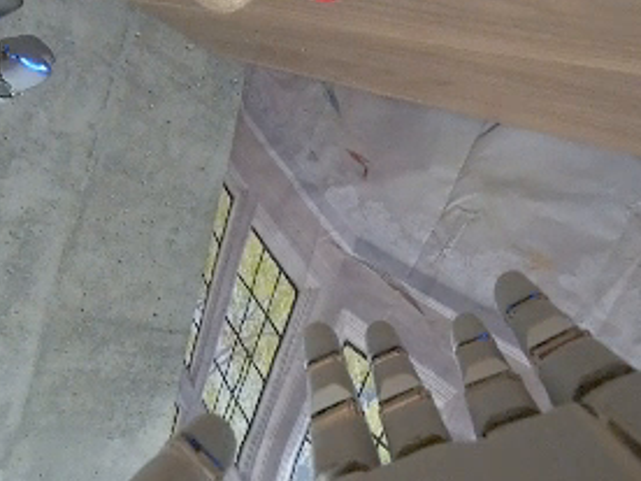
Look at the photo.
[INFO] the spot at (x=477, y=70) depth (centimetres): 47.7
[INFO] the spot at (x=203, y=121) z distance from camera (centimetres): 110.0
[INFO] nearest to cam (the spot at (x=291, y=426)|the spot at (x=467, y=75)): spot at (x=467, y=75)
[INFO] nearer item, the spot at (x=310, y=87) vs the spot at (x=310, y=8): spot at (x=310, y=8)
